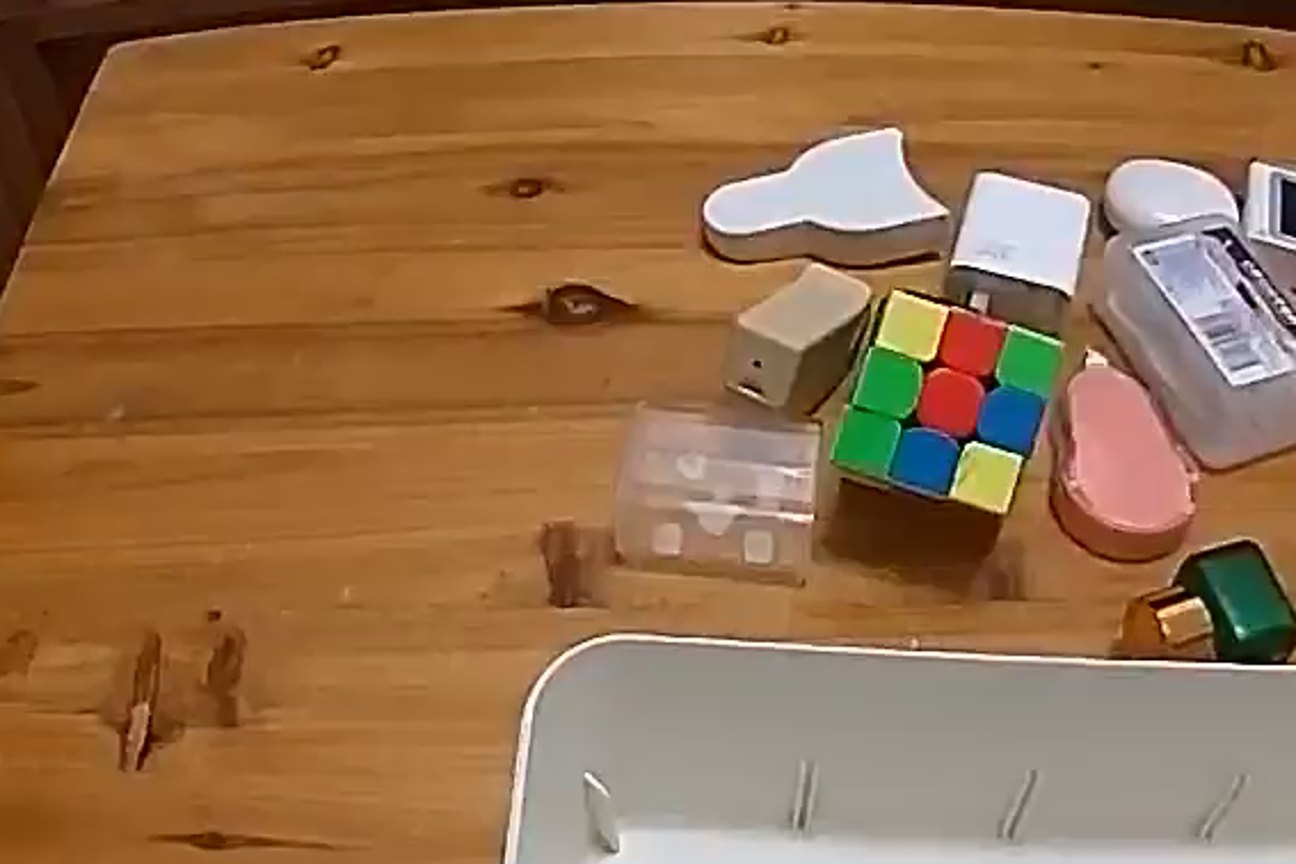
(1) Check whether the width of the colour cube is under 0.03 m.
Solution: no
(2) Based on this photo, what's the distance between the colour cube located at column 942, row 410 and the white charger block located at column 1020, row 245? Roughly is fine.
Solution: 0.11 m
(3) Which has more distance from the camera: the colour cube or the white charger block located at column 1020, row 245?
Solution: the white charger block
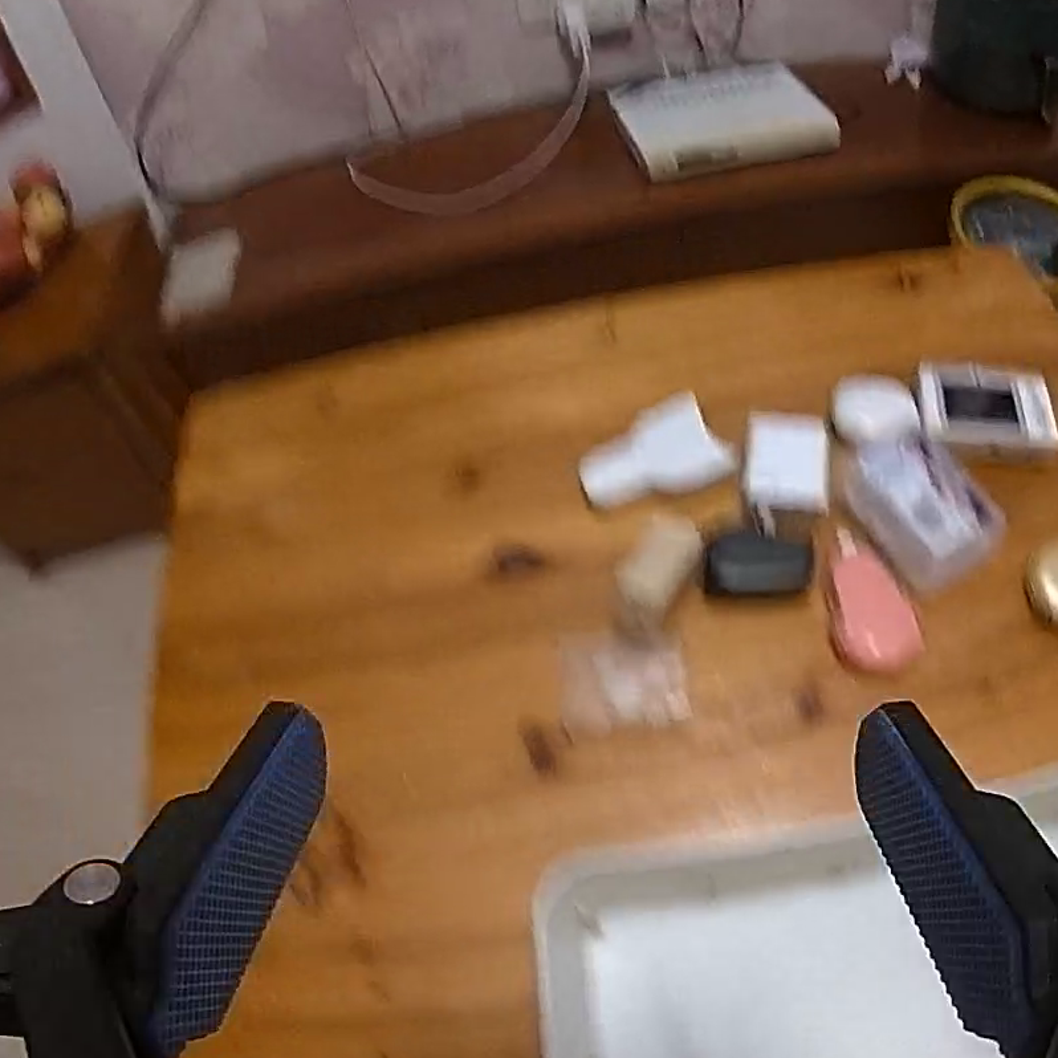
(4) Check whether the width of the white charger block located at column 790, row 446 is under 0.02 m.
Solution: no
